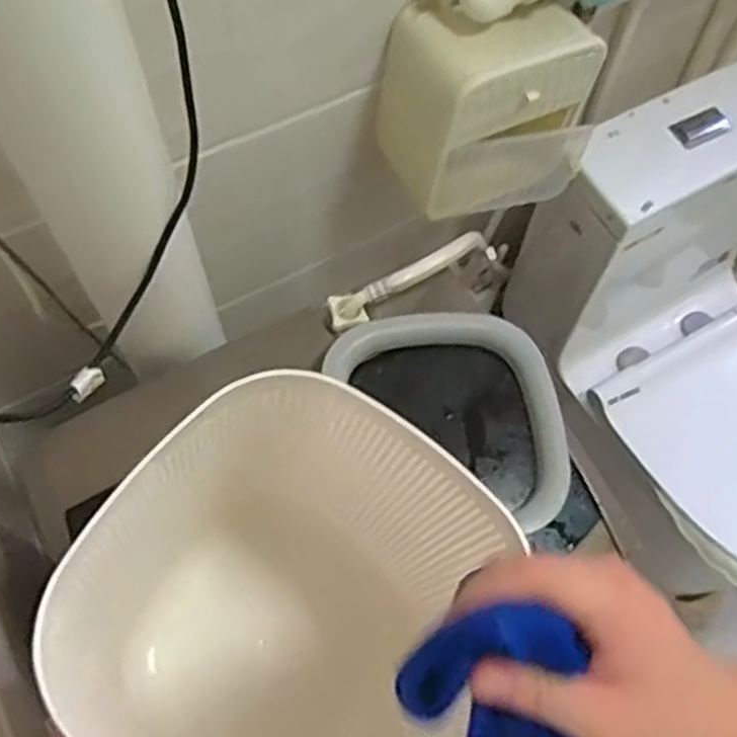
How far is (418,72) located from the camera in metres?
0.843

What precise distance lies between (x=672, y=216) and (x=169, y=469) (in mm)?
1022

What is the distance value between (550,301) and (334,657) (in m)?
0.859

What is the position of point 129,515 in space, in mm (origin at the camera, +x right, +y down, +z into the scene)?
(-187, 115, 618)

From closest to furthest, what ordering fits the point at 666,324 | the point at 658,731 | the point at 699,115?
the point at 658,731, the point at 699,115, the point at 666,324

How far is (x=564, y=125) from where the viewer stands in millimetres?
907

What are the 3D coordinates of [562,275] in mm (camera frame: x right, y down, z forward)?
(323, -154, 1292)

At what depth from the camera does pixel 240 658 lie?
620mm

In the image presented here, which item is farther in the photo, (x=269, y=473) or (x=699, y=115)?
(x=699, y=115)

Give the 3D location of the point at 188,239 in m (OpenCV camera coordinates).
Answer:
(-0.170, -0.122, 0.741)

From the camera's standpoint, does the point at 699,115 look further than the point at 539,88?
Yes

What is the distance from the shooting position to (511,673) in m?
0.322

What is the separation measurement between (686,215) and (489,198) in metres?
0.540

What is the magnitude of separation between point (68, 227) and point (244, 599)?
329 millimetres

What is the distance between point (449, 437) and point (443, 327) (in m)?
0.112

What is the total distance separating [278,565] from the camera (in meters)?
0.653

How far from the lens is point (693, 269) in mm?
1351

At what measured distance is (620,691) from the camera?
325 millimetres

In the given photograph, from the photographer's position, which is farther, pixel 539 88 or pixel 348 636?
pixel 539 88

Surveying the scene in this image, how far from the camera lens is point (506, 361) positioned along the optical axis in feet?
2.531

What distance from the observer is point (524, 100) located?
0.834 metres

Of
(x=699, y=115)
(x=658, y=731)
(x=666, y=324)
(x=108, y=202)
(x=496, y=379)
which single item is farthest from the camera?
(x=666, y=324)

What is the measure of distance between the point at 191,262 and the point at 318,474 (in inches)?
9.96
